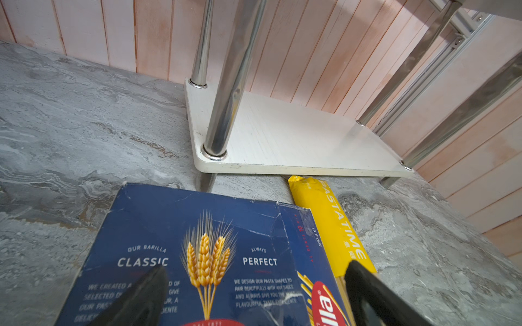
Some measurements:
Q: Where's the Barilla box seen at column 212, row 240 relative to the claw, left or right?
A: Left, that's it.
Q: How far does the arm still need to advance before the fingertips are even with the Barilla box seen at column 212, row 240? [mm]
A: Looks like 36 millimetres.
